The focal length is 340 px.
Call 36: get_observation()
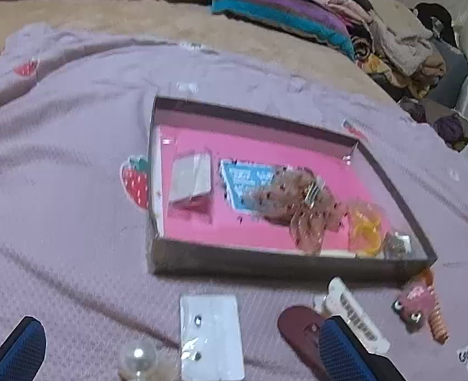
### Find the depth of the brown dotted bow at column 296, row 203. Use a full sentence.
The camera's distance to the brown dotted bow at column 296, row 203 comes out to 32.4 cm.

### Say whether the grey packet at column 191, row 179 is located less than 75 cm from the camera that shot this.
Yes

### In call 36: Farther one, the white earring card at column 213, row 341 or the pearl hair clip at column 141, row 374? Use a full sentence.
Between the white earring card at column 213, row 341 and the pearl hair clip at column 141, row 374, the greater distance from the camera belongs to the white earring card.

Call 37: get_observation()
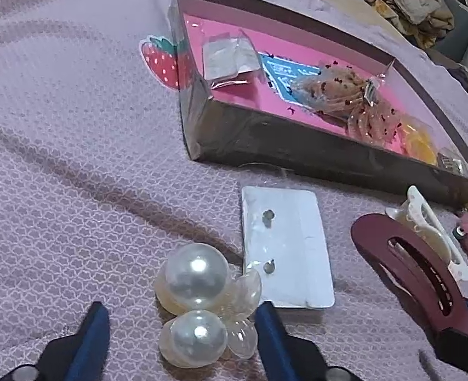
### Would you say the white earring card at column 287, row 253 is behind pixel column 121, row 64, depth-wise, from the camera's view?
No

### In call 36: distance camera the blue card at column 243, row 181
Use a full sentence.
Along the camera's viewing axis, the blue card at column 243, row 181 is 36.4 cm out.

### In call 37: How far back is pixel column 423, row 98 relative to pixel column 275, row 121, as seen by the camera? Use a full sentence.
Taking pixel column 275, row 121 as the reference, pixel column 423, row 98 is farther away by 19.8 cm.

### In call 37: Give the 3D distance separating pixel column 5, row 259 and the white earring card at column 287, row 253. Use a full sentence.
The white earring card at column 287, row 253 lies at a distance from pixel column 5, row 259 of about 12.1 cm.

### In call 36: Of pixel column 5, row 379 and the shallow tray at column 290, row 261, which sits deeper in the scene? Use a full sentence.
Of pixel column 5, row 379 and the shallow tray at column 290, row 261, the more remote from the camera is the shallow tray at column 290, row 261.

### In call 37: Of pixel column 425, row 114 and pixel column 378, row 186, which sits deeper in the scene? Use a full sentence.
As for pixel column 425, row 114 and pixel column 378, row 186, the farther away is pixel column 425, row 114.

